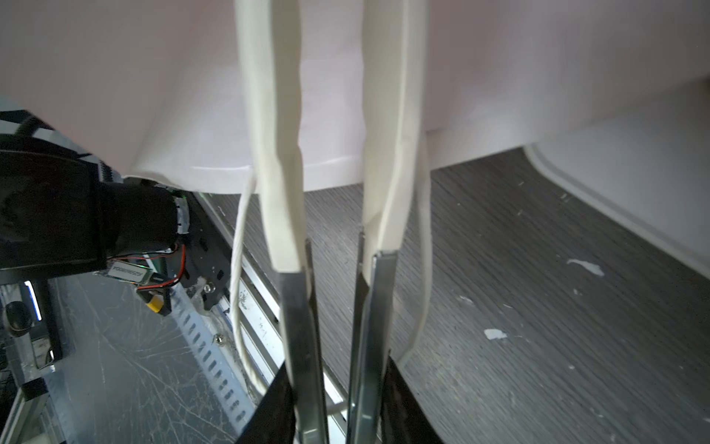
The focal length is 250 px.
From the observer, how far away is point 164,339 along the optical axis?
29.2 centimetres

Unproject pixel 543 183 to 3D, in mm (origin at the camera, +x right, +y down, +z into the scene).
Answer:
(118, -22, 143)

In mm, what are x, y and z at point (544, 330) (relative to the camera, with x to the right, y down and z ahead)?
(120, 58, 145)

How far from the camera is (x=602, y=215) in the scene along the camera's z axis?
132mm

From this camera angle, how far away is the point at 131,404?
327 millimetres

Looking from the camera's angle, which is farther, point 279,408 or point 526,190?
point 526,190

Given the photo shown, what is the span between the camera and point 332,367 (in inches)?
8.06

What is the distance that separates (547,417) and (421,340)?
0.077 meters

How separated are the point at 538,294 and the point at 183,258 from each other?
0.990ft

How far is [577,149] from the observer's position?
0.134m

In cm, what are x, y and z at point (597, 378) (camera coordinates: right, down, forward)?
(14.2, 7.9, 13.5)

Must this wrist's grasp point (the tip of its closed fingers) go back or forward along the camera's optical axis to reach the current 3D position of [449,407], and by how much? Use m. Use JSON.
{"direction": "forward", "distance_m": 0.073}

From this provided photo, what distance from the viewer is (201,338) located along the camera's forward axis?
264 millimetres

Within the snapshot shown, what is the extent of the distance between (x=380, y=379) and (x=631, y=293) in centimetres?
15.2

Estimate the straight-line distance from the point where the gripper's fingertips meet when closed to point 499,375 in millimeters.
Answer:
124

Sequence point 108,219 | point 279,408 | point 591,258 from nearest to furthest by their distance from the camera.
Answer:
point 279,408 < point 591,258 < point 108,219

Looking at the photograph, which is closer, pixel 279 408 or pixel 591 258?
pixel 279 408

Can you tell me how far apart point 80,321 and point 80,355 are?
52 millimetres

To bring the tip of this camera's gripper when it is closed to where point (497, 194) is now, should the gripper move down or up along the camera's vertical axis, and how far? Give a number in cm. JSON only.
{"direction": "up", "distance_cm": 6.8}

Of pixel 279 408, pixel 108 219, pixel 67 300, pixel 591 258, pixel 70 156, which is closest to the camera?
pixel 279 408

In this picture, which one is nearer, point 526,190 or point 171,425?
point 526,190

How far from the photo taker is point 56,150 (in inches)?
6.50

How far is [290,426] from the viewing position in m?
0.061

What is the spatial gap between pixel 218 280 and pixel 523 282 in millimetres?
249

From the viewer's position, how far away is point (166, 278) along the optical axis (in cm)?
27.4

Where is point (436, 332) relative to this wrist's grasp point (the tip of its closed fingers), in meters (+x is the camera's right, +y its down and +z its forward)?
(0.068, 0.019, 0.076)

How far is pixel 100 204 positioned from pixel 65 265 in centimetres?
4.6
